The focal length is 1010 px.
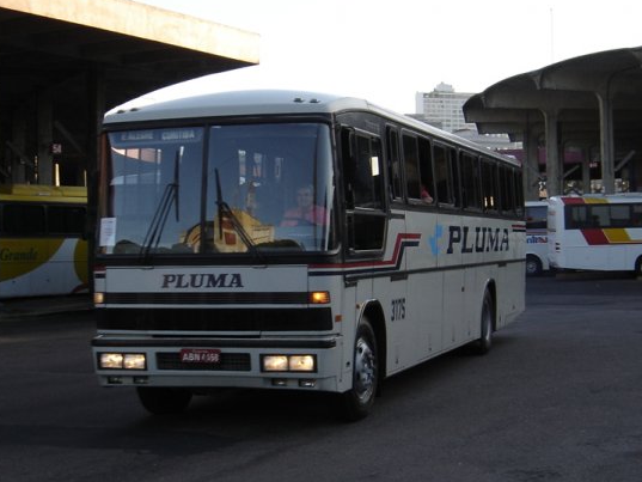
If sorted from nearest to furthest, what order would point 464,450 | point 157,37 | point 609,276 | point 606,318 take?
point 464,450
point 606,318
point 157,37
point 609,276

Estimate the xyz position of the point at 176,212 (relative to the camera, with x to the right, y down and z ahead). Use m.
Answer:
(-1.25, -0.25, 8.72)

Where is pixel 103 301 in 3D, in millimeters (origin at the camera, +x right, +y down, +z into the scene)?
(-1912, 536, 8869)

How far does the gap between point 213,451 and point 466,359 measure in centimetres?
701

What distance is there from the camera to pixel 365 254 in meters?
9.24

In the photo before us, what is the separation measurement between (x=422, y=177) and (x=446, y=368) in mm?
3218

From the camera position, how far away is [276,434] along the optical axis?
347 inches

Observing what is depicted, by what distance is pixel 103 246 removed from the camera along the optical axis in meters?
8.94

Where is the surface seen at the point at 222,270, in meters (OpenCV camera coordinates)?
(-0.83, 0.25, 8.54)

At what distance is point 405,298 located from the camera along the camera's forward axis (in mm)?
10638

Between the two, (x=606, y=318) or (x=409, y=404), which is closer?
(x=409, y=404)

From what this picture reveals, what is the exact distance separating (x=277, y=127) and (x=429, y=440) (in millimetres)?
2951

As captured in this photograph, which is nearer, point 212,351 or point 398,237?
point 212,351

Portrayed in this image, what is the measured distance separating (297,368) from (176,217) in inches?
66.1

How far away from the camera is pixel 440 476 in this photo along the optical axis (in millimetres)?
7120

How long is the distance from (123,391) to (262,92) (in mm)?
4160

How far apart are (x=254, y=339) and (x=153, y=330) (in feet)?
3.00

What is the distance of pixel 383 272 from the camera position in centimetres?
982

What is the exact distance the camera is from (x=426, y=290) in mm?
11460

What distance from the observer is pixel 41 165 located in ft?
117

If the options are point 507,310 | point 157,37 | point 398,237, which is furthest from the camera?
point 157,37

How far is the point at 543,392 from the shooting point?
10975mm

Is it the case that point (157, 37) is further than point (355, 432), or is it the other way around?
point (157, 37)
